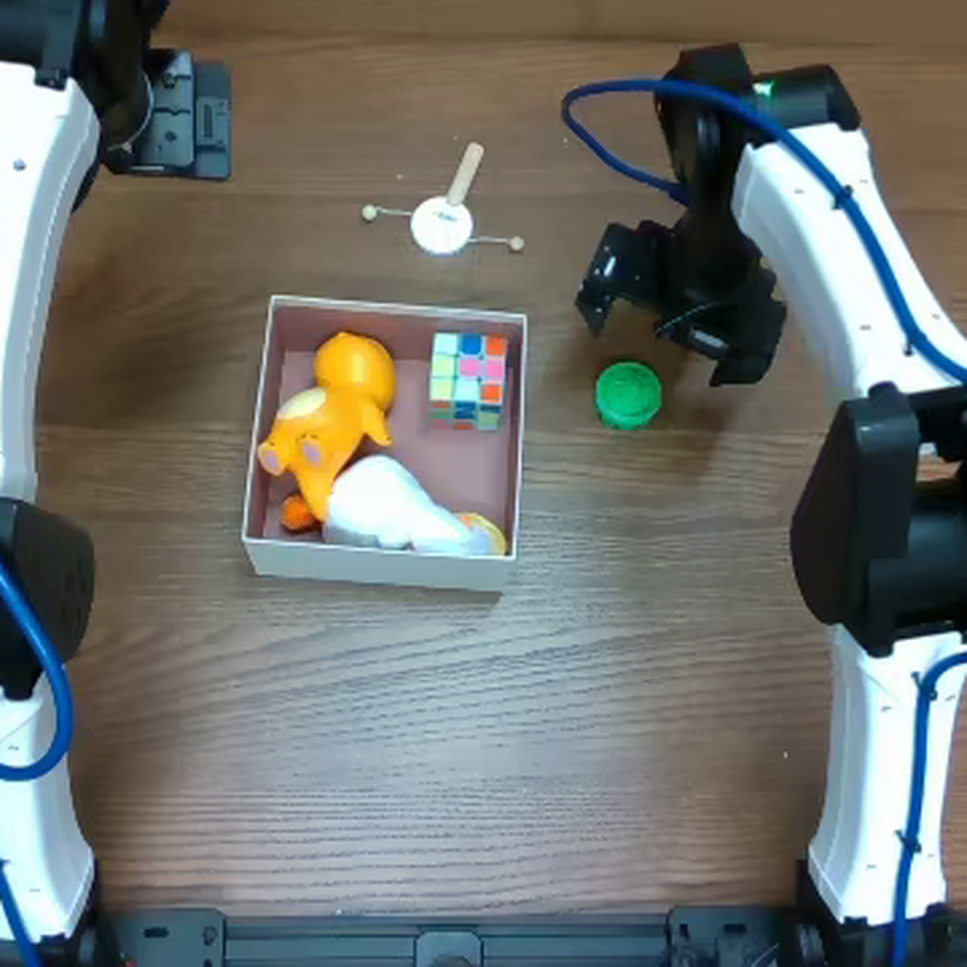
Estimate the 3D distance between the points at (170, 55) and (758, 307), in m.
0.413
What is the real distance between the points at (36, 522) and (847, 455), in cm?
34.9
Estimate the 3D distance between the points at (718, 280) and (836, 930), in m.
0.395
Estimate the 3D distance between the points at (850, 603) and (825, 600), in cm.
2.4
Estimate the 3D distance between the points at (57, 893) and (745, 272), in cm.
54.8
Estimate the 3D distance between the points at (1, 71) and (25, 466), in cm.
16.2
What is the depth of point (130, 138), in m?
0.666
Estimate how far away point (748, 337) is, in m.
0.821
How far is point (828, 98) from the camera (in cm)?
66.4
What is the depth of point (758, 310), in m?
0.831
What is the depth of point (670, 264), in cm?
80.0
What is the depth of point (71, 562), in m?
0.544
